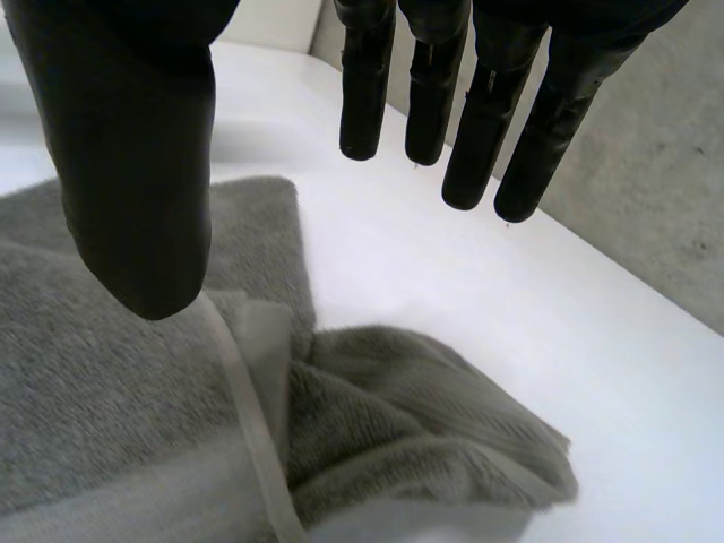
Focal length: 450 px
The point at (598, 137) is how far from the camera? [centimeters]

60.2 centimeters.

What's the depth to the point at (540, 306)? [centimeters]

46.9 centimeters.

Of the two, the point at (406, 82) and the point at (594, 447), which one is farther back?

The point at (406, 82).

